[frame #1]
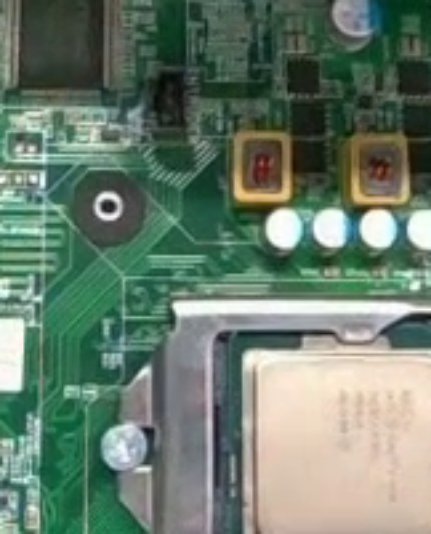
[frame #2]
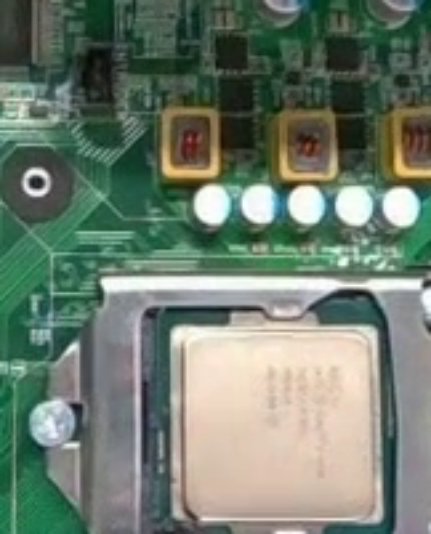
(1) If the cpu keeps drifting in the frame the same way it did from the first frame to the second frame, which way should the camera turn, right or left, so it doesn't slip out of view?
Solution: Left.
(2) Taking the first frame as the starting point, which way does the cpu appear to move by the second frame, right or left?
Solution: Left.
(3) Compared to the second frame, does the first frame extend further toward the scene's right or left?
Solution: Left.
